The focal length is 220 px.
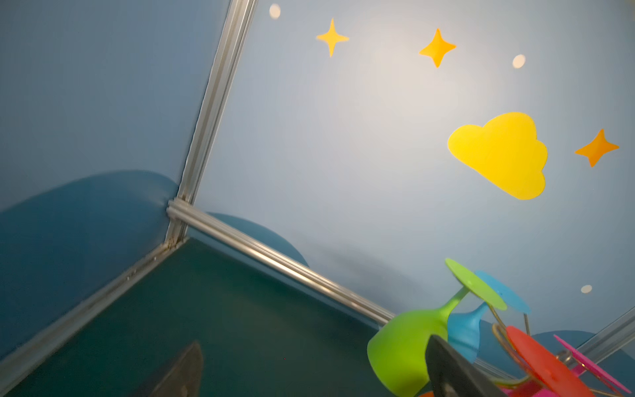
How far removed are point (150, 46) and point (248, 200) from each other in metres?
0.322

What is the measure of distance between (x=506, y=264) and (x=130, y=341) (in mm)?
814

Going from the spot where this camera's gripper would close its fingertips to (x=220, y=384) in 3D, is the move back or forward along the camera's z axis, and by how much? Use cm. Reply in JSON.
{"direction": "forward", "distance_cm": 25.5}

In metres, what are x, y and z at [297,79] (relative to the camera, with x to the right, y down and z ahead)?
(-0.032, -0.275, 0.465)

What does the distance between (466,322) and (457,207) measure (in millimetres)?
289

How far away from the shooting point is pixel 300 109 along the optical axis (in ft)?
1.588

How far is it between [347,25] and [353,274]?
52.9cm

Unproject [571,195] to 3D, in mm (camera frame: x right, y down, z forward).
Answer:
(579, -56, 498)

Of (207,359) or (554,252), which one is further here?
(554,252)

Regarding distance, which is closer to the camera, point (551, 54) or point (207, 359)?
point (207, 359)

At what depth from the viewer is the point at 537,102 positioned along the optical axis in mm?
440

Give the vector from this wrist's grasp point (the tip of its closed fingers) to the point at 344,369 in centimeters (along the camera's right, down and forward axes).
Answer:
(7.1, 24.8, 39.0)

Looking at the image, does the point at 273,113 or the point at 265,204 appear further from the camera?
the point at 265,204

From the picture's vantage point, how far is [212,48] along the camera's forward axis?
432 millimetres

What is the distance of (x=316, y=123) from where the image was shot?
1.612ft

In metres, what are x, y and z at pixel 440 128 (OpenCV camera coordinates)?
(0.271, -0.181, 0.471)

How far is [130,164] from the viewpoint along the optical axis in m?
0.376

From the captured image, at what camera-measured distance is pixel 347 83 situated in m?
0.458

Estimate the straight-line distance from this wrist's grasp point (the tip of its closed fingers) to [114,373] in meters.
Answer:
0.365

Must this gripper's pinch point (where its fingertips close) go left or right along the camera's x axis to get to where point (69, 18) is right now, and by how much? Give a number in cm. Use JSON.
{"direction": "left", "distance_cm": 24.0}

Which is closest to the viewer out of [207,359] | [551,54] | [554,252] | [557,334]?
[207,359]

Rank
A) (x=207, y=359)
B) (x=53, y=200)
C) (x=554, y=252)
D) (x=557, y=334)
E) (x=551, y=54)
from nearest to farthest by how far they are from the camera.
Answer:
1. (x=53, y=200)
2. (x=207, y=359)
3. (x=551, y=54)
4. (x=554, y=252)
5. (x=557, y=334)

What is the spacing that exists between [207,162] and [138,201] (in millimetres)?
170

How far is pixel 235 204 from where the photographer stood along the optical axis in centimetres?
58.1

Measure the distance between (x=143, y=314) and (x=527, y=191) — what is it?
2.645ft

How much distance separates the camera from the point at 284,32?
439 mm

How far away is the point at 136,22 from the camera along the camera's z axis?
0.931 feet
